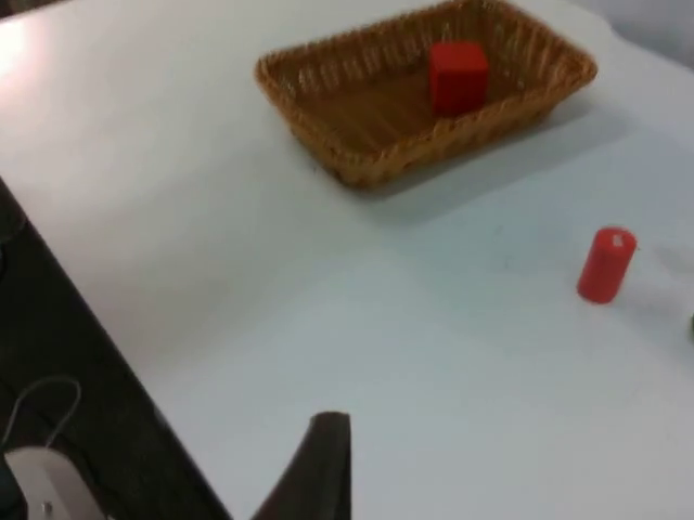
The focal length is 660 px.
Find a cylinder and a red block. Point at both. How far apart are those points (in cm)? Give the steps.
Cylinder: pixel (613, 248), depth ≈ 46.6 cm
Red block: pixel (459, 65), depth ≈ 61.6 cm
Offset across the image ≈ 19.5 cm
Depth offset = 61.6 - 46.6 = 15.0 cm
Distance = sqrt(offset across the image^2 + depth offset^2) = sqrt(19.5^2 + 15.0^2) = 24.6 cm
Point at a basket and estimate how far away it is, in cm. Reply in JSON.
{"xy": [348, 91], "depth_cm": 68.2}
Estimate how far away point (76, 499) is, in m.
0.416
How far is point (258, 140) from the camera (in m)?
0.653
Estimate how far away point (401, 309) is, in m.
0.506
